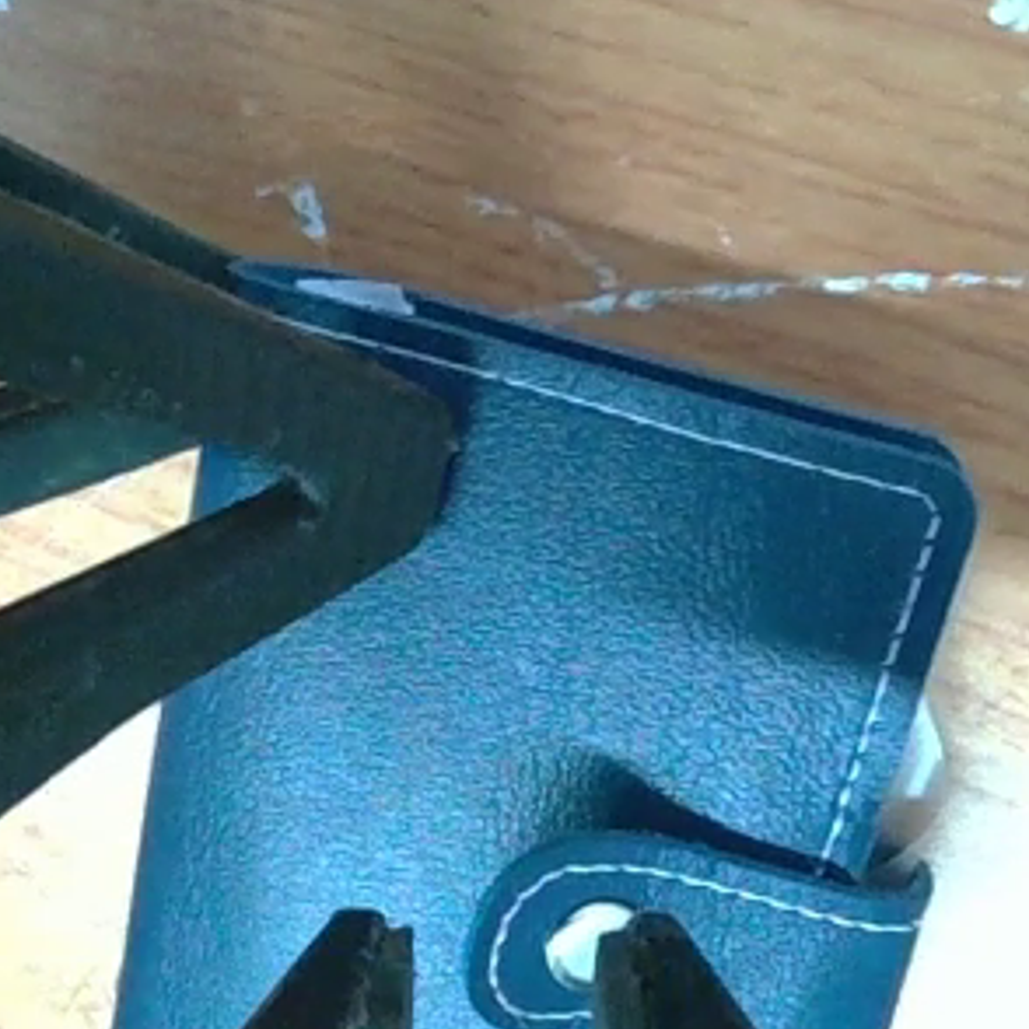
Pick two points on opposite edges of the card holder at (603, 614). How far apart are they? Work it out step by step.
Physical size ~ 8.2 cm
Opposite edges: (150, 766), (927, 894)
Size in the image = sqrt((927 - 150)**2 + (894 - 766)**2) = 787 px
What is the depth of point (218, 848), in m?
0.145
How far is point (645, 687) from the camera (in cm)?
12.8
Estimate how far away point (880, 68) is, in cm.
12.7
